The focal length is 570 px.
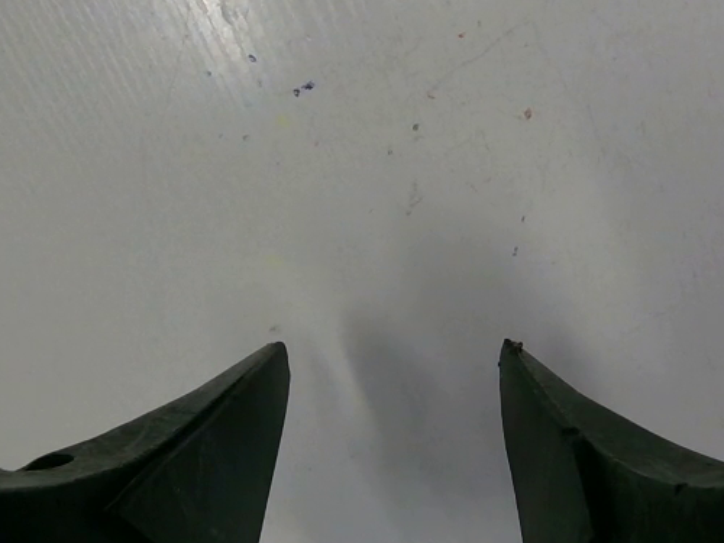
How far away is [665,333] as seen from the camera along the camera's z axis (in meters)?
0.171

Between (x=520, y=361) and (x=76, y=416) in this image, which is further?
(x=76, y=416)

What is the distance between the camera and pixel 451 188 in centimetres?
16.6

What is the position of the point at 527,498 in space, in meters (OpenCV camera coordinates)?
(0.032, 0.045, 0.108)

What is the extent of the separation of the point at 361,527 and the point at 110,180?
0.146 m

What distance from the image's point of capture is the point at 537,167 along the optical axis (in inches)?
6.35

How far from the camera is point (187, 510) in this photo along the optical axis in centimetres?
8.6

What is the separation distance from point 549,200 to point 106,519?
0.138 meters

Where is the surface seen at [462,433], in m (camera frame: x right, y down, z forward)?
(0.034, 0.055, 0.191)

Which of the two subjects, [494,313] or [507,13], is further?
[494,313]

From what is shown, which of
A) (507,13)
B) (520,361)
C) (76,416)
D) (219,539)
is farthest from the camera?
(76,416)

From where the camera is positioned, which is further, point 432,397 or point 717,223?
point 432,397

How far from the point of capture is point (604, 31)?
148mm

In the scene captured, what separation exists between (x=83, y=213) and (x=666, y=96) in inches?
6.90

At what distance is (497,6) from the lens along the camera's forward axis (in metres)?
0.150

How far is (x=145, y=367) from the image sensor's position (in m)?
0.198

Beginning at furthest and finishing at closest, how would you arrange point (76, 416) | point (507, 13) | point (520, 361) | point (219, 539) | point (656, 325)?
point (76, 416), point (656, 325), point (507, 13), point (520, 361), point (219, 539)

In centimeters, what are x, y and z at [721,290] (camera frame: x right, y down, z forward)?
(11.0, 0.6, 16.5)

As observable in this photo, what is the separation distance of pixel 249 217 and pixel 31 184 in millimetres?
68

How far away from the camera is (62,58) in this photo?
169 millimetres

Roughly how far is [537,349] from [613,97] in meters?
0.079

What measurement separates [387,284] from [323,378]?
0.131ft

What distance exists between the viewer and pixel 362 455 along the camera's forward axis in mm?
198
